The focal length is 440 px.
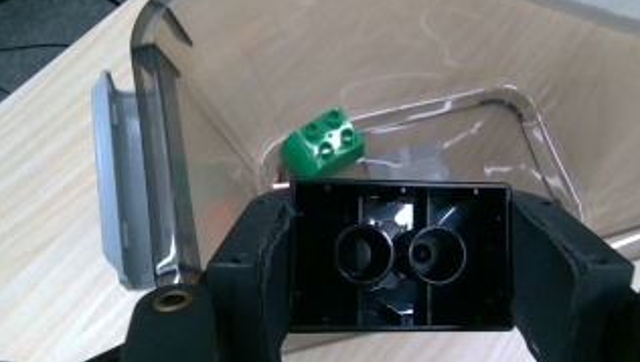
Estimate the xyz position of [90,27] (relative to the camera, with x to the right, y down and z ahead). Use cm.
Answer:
(-59.3, -39.8, 121.9)

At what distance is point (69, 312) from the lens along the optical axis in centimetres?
28.3

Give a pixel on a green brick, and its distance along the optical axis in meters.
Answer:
(325, 142), 0.275 meters

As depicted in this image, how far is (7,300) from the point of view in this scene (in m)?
0.291

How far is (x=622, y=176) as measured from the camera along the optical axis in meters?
0.273

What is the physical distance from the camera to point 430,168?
0.287 metres

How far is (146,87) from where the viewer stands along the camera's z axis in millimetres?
185

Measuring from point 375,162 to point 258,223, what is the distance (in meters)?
0.213

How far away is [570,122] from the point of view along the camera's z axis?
29.2 cm

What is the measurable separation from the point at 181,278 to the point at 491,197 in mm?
104

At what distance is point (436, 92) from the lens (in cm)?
30.5

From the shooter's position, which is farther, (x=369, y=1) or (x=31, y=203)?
(x=31, y=203)

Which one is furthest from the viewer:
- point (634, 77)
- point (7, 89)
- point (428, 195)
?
point (7, 89)

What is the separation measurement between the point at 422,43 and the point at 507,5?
66 millimetres

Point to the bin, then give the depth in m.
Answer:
[167,120], 0.181 m

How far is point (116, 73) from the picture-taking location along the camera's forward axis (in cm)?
35.1

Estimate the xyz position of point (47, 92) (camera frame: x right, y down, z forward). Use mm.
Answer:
(-202, -66, 350)

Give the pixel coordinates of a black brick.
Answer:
(400, 257)

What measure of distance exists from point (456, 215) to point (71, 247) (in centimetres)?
28.3

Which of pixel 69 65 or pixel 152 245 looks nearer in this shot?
pixel 152 245
